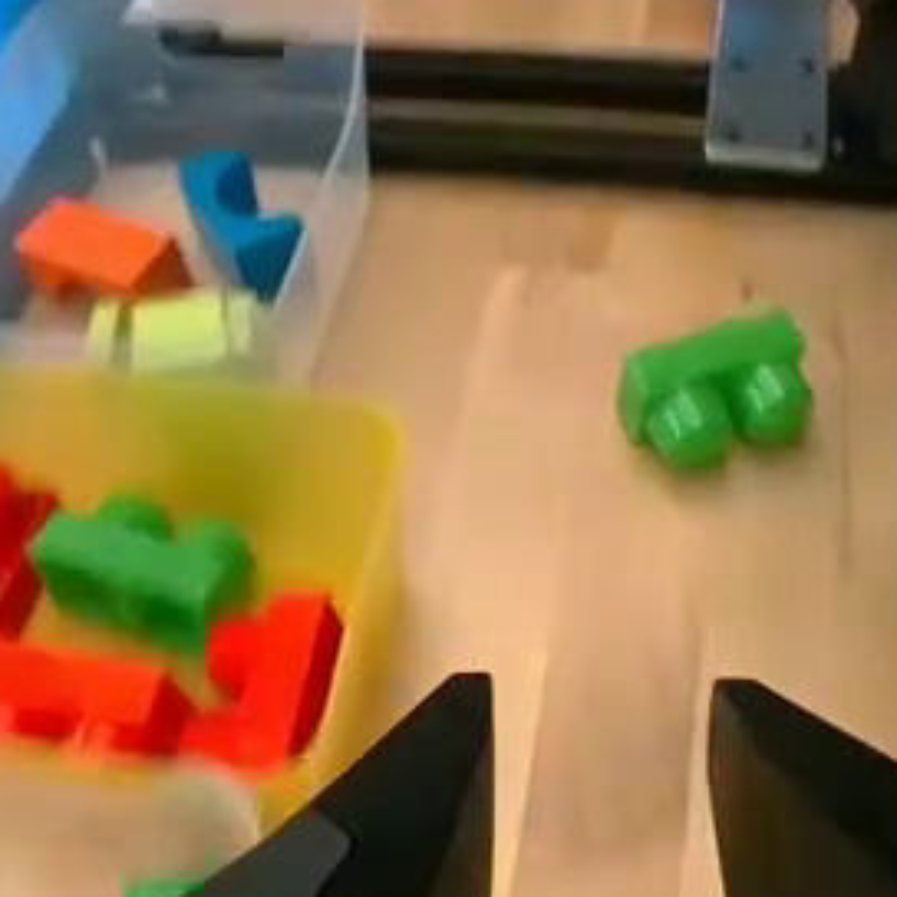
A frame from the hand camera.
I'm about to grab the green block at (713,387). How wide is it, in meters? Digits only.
0.040

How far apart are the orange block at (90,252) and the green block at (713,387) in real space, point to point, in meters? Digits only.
0.244

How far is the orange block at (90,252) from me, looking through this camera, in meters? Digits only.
0.414

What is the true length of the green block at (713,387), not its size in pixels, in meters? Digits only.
0.063

